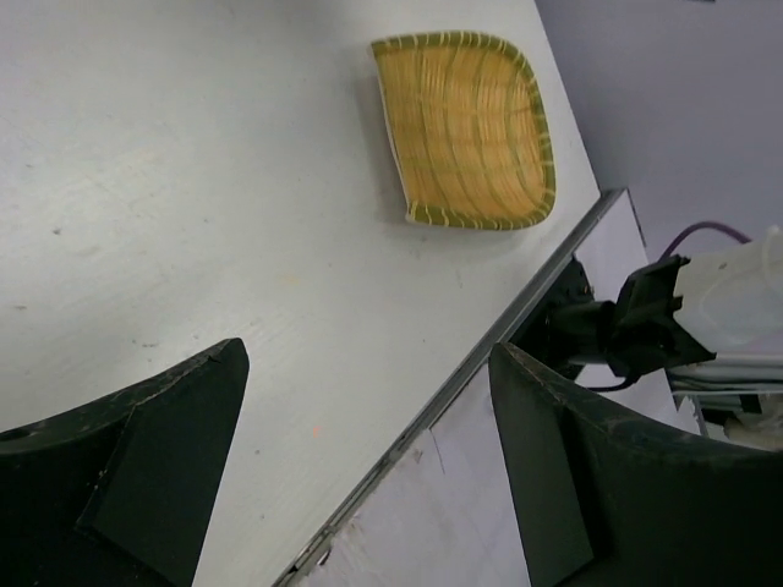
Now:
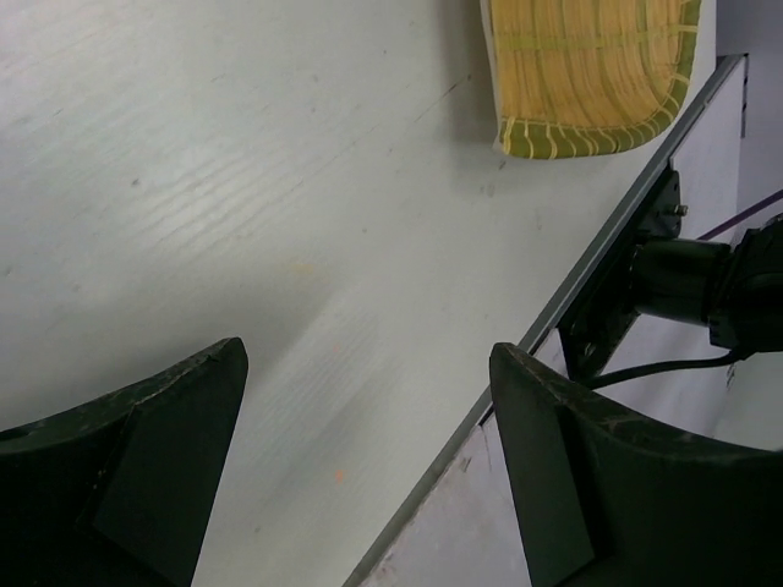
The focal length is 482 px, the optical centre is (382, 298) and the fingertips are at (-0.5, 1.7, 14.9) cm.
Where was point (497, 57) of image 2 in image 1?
[402, 170]
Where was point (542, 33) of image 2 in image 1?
[436, 161]
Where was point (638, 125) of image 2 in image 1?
[518, 217]
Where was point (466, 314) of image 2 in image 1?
[408, 337]
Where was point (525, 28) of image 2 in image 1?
[421, 157]
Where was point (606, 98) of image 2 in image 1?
[493, 201]
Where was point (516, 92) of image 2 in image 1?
[418, 188]
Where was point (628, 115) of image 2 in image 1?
[510, 211]
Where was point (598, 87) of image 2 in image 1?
[487, 194]
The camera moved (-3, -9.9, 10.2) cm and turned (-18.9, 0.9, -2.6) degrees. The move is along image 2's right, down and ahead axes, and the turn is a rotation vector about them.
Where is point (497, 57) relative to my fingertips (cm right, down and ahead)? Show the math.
In image 1: (402, 170)
Lens distortion: small
Without the rotation = (402, 170) rotated by (18.9, -0.9, 2.6) degrees = (408, -23)
Disparity in x = 408 − 497 = -89 px
Pixels from centre = 408 − 382 = 26 px
Depth = (focal length × move right − pixels from centre × move ahead) ÷ disparity = (482 × (-3) − 26 × 10.2) ÷ (-89) = (-1446 − 265.2) ÷ (-89) = -1711.2 ÷ (-89) = 19.2 cm
Right of the camera ≈ 4.7 cm
Down from the camera ≈ -9.7 cm
From the fingertips = (right, down, depth) − fingertips = (4.7, -9.7, 19.2) − (-0.5, 1.7, 14.9) = (5.2, -11.4, 4.3) cm
Would closing now pinch that exact spot? no
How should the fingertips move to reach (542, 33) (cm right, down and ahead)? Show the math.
In image 1: (436, 161)
Lens distortion: small
Without the rotation = (436, 161) rotated by (18.9, -0.9, 2.6) degrees = (448, -33)
Disparity in x = 448 − 542 = -94 px
Pixels from centre = 448 − 382 = 66 px
Depth = (focal length × move right − pixels from centre × move ahead) ÷ disparity = (482 × (-3) − 66 × 10.2) ÷ (-94) = (-1446 − 673.2) ÷ (-94) = -2119.2 ÷ (-94) = 22.5 cm
Right of the camera ≈ 7.6 cm
Down from the camera ≈ -12.5 cm
From the fingertips = (right, down, depth) − fingertips = (7.6, -12.5, 22.5) − (-0.5, 1.7, 14.9) = (8.1, -14.2, 7.6) cm
Would closing now pinch that exact spot? no
